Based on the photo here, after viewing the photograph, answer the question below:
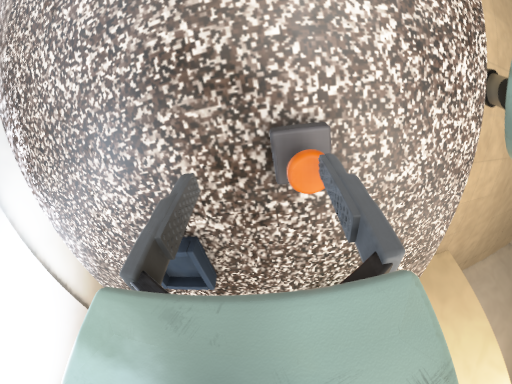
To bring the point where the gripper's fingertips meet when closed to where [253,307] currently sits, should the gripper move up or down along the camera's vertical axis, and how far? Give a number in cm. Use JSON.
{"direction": "down", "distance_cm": 3.5}

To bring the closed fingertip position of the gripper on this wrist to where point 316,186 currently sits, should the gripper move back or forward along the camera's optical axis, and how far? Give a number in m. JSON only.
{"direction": "forward", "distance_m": 0.024}

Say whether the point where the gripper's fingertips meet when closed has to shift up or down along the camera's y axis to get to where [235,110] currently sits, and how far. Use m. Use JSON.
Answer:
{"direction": "up", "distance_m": 0.061}

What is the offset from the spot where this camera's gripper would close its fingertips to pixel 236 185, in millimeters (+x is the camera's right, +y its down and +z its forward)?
(-21, 5, 86)

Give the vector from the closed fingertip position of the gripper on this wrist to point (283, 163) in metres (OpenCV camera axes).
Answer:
(0.024, -0.013, 0.051)

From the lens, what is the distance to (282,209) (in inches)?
9.32

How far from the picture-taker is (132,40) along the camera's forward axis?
0.135 m

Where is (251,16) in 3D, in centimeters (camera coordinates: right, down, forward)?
(-0.4, -14.3, 13.0)

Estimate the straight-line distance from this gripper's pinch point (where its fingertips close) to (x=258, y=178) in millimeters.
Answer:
81

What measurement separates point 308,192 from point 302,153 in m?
0.032

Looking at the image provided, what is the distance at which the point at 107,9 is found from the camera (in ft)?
0.363

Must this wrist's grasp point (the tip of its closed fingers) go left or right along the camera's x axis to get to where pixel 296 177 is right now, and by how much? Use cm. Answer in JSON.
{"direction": "right", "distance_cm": 3.0}

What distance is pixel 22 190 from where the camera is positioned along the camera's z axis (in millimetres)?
308

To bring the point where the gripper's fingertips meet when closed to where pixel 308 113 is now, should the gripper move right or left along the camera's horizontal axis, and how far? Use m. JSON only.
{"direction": "right", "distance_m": 0.047}

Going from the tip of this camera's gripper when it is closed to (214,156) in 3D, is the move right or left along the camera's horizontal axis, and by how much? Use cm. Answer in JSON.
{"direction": "left", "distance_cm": 4.1}

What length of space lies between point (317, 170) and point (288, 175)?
0.022 m

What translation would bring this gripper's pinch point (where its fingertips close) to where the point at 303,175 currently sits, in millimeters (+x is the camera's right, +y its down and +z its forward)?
(35, 0, 19)

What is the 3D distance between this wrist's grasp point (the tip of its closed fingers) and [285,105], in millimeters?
80

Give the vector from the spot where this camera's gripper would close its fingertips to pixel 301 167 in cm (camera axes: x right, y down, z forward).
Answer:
(3.3, -0.6, 1.5)

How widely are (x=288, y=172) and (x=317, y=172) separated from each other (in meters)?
0.022
